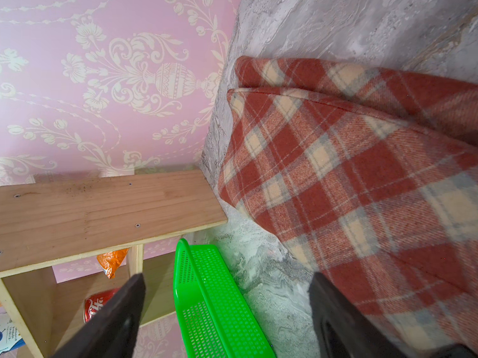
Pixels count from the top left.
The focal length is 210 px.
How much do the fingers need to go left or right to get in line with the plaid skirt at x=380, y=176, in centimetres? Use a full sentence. The left-right offset of the plaid skirt at x=380, y=176 with respect to the end effector is 15.4 cm to the right.
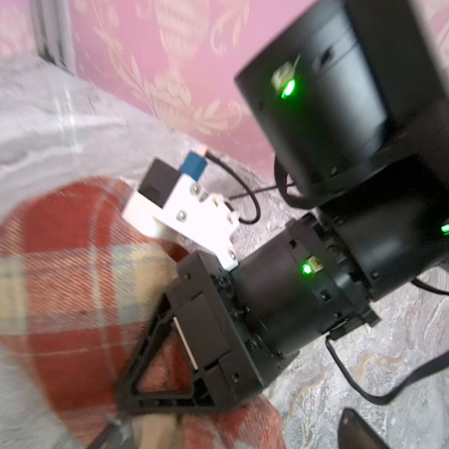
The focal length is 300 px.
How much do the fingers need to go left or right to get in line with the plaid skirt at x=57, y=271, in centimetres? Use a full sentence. The left-right offset of the plaid skirt at x=57, y=271 with respect to the end effector is 10.3 cm to the left.
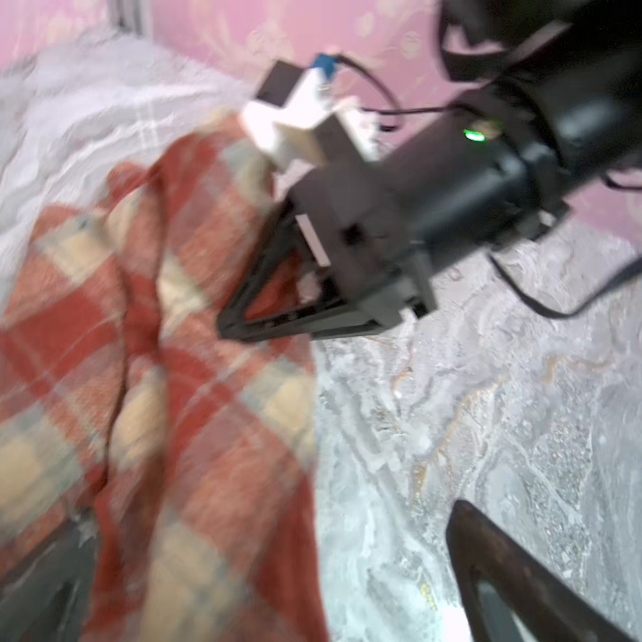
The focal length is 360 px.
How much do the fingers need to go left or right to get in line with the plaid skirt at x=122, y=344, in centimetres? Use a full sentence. The left-right offset of the plaid skirt at x=122, y=344 with respect to the end effector is 9.5 cm to the left.
